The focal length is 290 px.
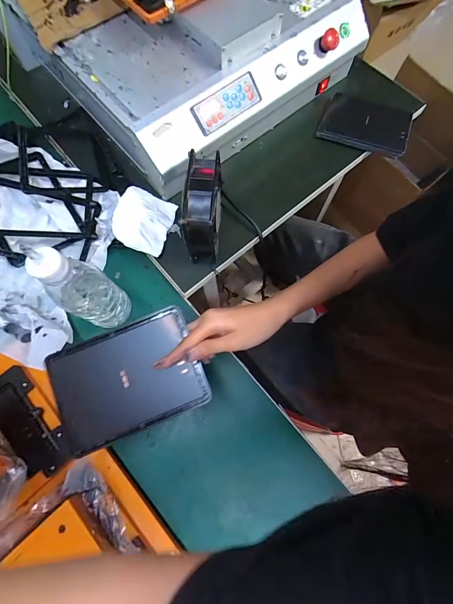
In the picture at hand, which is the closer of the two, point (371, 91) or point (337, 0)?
point (337, 0)

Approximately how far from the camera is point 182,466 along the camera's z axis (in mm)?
405

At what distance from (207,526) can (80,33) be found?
2.391ft

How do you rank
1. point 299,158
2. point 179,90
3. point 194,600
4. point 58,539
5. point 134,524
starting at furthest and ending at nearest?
1. point 299,158
2. point 179,90
3. point 134,524
4. point 58,539
5. point 194,600

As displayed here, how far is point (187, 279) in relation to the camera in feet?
1.509

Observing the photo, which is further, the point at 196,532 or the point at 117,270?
the point at 117,270

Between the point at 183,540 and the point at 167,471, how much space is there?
0.076 meters

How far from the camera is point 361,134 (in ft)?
1.694

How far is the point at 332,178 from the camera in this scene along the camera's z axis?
1.653 feet

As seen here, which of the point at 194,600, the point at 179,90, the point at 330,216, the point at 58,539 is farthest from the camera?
the point at 330,216

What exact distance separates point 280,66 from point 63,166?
39.0cm

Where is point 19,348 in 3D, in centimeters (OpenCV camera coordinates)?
(-28.5, 6.3, 41.7)

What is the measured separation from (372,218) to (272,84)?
638 mm

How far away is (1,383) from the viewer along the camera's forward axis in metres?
0.397

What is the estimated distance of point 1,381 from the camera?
1.306 feet

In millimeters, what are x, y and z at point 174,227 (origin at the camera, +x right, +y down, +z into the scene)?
(-85, -122, 480)

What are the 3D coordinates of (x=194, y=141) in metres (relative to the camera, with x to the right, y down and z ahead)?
(-0.046, -0.237, 0.425)

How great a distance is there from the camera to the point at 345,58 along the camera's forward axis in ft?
1.595

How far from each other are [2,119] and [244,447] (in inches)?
29.24

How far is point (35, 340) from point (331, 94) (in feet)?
2.156

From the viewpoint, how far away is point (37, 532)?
32.7cm

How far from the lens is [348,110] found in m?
0.537

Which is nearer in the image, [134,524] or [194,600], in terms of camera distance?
[194,600]
